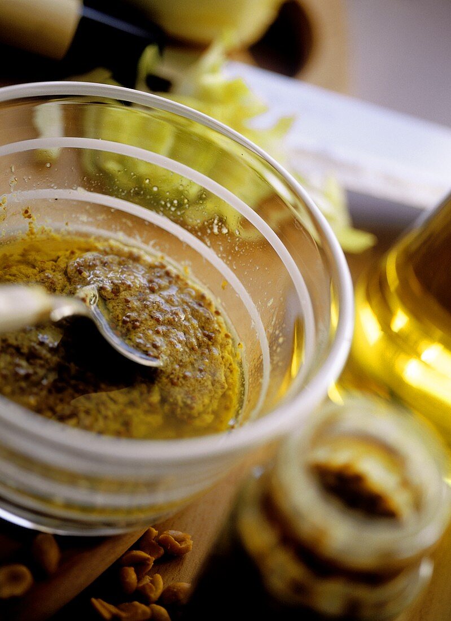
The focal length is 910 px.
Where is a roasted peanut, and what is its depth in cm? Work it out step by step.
Location: (46, 552)
Opposite edges: (40, 533), (52, 573)
Size in pixels = √((52 - 40)² + (573 - 533)²) = 42 px
Physical size ≈ 1.3 cm
Distance from the camera = focal length · physical size / size in pixels = 910 · 1.3 / 42 = 28.2 cm
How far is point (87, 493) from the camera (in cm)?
25.7
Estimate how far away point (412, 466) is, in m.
0.273
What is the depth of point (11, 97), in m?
0.301
